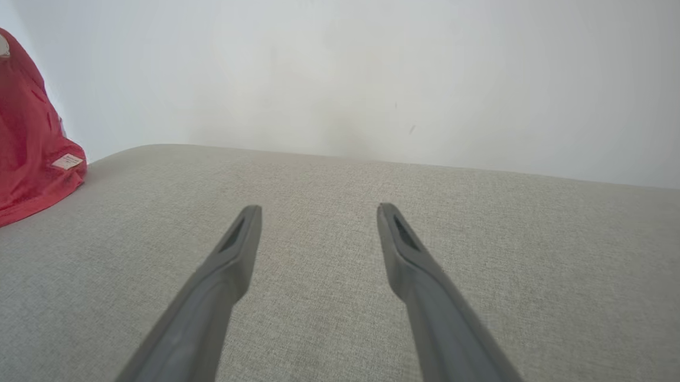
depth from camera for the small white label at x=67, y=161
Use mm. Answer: 405 mm
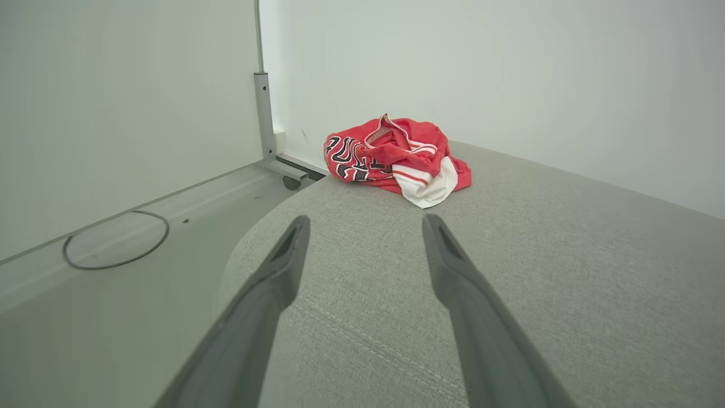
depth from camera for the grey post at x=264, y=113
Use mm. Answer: 905 mm
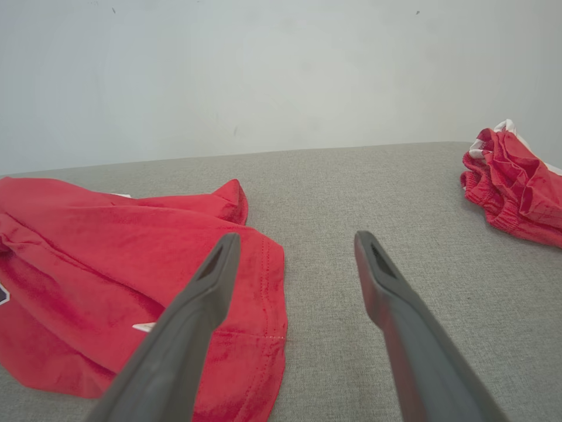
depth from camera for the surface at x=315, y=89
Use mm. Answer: 600 mm
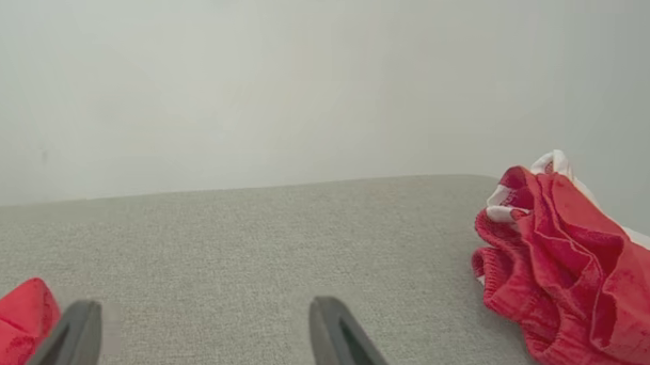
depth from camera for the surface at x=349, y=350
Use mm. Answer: 93 mm
